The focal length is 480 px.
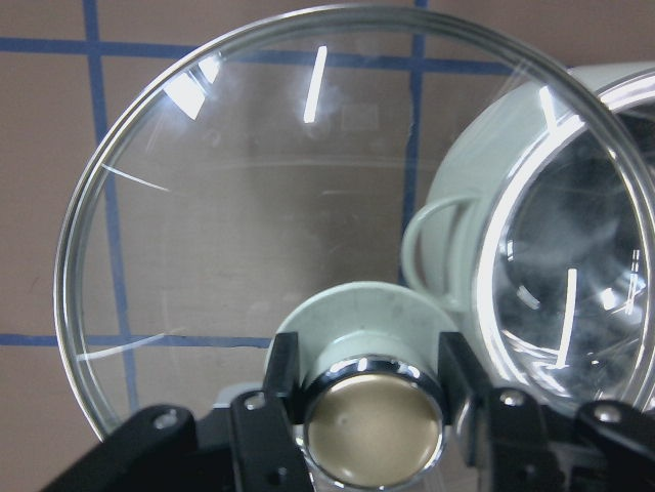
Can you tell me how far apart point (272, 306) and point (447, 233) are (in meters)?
0.182

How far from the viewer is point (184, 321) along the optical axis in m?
0.402

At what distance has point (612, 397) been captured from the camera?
215 millimetres

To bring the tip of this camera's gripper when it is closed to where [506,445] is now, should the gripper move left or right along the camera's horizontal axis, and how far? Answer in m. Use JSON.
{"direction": "right", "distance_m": 0.019}

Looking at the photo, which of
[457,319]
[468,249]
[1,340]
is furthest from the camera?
[1,340]

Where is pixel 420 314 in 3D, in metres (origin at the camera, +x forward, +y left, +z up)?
(0.146, -0.026, -0.021)

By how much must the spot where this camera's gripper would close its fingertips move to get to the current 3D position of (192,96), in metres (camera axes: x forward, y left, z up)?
(0.019, 0.065, 0.093)

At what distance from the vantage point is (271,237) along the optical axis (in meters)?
0.386

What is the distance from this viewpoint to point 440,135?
0.371m

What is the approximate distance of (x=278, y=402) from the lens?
112mm

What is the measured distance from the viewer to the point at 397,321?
145mm

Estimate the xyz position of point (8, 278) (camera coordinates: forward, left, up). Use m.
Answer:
(0.386, 0.265, -0.027)

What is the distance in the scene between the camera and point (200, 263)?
39.0 centimetres

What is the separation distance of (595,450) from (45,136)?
1.295 ft

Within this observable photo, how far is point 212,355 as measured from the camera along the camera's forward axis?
412 millimetres

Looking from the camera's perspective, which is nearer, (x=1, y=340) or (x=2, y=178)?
(x=2, y=178)

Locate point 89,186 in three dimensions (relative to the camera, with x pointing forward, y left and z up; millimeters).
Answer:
(175, 90, 21)

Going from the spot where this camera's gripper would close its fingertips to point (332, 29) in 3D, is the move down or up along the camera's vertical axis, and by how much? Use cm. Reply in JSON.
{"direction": "up", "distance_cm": 11.5}

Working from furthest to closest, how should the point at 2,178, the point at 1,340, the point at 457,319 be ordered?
the point at 1,340, the point at 2,178, the point at 457,319

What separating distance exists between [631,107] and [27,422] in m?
0.526

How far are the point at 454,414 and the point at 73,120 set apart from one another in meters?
0.346

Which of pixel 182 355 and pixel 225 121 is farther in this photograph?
pixel 182 355

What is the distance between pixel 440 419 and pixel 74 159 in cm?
34.5

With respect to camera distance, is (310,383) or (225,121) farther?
(225,121)

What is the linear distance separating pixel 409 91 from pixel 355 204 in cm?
9.5

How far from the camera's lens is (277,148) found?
368 millimetres

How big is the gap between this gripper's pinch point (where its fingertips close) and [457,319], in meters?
0.135
